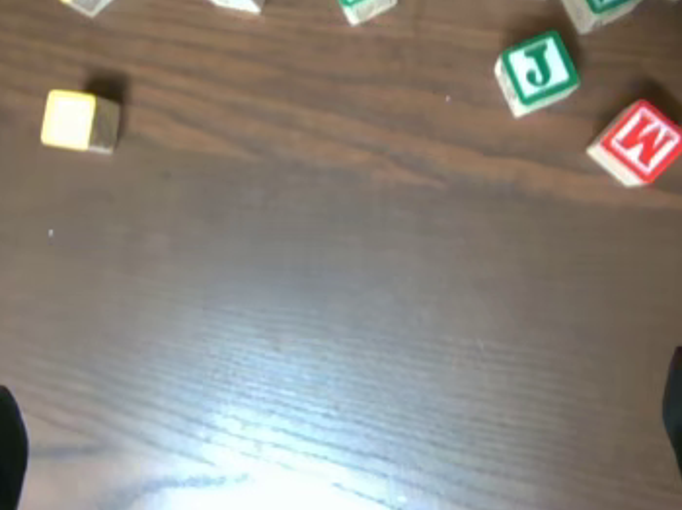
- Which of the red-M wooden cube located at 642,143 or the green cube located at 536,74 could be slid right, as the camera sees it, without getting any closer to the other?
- the red-M wooden cube
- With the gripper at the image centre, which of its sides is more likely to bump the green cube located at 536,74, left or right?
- right
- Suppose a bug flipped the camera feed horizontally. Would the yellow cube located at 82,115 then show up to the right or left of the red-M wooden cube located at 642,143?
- right
